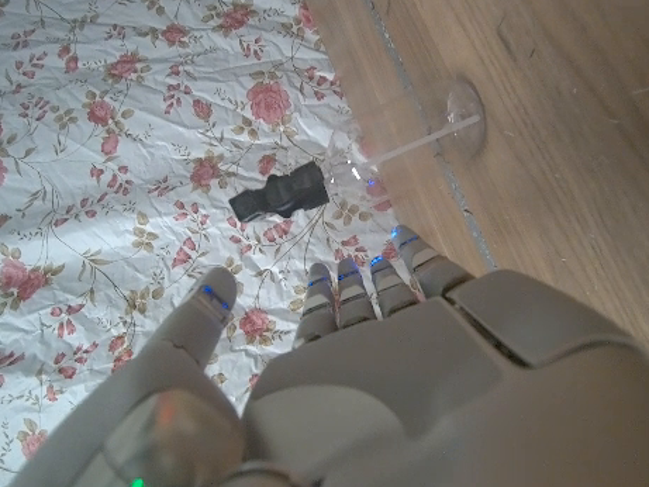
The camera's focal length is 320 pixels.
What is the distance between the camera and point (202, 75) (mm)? ~644 mm
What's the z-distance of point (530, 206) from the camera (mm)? ~205 mm
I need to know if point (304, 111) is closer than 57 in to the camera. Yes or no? yes
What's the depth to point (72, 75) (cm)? ~67.2 cm
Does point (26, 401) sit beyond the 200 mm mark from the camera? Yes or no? yes
